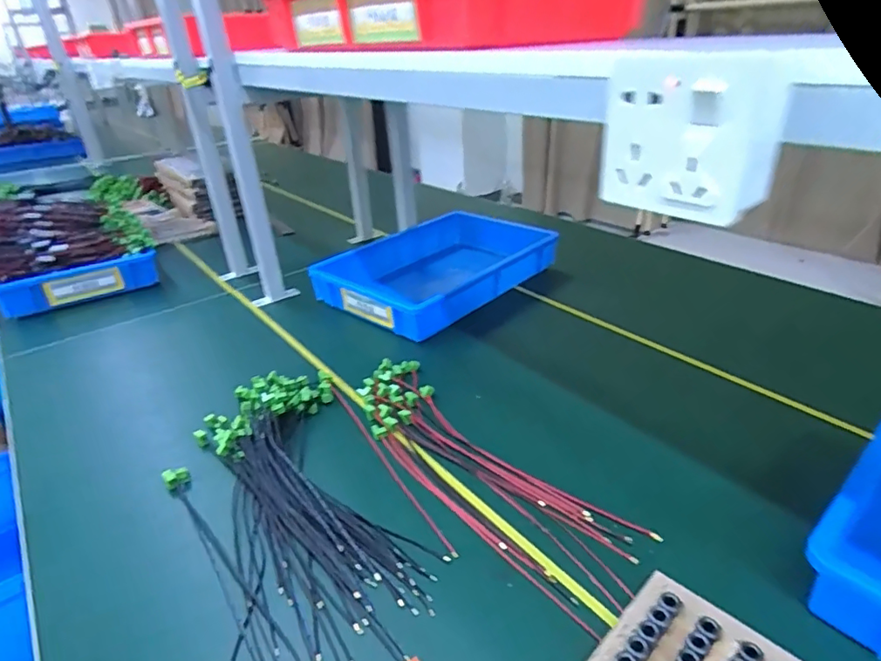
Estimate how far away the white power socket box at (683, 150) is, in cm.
30.9
